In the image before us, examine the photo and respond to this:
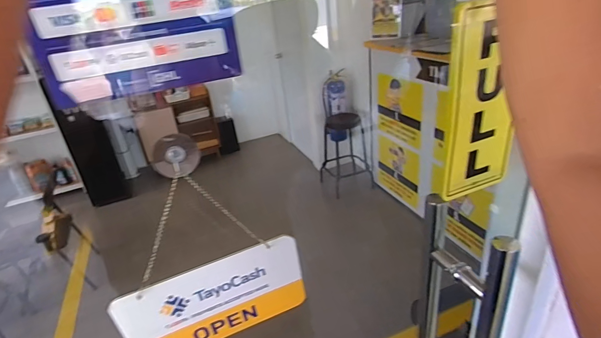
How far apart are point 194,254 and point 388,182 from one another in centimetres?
262.0

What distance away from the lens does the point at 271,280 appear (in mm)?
419

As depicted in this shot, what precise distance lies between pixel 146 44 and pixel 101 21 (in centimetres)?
3.3

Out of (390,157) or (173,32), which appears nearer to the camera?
(173,32)

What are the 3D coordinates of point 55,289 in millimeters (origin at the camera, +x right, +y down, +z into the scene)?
(-1597, 782, 2239)

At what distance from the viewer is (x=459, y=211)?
7.214 ft

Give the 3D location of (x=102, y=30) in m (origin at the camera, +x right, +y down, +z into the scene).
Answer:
(-0.149, -0.104, 0.263)

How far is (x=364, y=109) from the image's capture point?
9.553 feet

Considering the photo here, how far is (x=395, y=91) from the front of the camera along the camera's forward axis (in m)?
2.56

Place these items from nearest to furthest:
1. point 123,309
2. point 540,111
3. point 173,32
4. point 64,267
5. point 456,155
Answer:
point 540,111, point 173,32, point 123,309, point 456,155, point 64,267

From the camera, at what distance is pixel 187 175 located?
0.33 metres

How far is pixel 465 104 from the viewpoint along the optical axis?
40.4cm

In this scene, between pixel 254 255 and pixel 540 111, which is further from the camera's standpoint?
pixel 254 255

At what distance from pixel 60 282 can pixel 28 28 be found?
2.60 meters

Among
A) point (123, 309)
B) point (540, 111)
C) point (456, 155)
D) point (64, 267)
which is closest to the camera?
point (540, 111)

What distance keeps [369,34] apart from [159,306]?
2647 millimetres

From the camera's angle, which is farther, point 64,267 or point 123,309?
point 64,267

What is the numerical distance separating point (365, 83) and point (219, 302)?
2614 millimetres

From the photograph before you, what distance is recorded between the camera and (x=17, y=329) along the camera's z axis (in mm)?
1944

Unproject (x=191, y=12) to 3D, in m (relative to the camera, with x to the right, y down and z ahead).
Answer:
(-0.086, -0.123, 0.278)

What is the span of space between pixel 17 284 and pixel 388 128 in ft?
8.90

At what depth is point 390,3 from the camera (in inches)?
98.03

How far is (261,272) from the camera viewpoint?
40.7 cm
